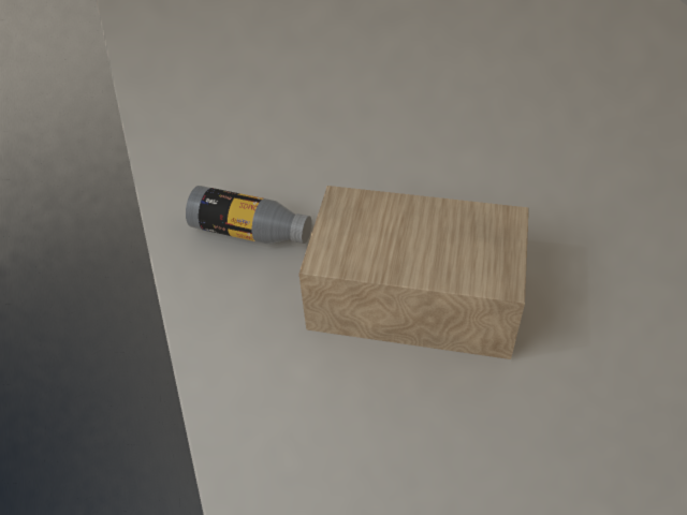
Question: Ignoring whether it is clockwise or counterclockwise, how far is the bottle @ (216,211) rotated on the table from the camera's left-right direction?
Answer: Roughly 18°.

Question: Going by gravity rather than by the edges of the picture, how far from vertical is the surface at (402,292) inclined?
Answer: Roughly 1°.

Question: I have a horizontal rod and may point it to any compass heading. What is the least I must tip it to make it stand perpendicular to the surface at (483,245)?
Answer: Roughly 90°.

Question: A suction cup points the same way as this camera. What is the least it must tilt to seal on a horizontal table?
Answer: Roughly 42°.

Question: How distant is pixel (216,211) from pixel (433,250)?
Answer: Roughly 0.244 meters.

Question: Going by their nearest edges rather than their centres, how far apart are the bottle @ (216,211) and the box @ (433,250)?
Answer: Roughly 0.023 meters.

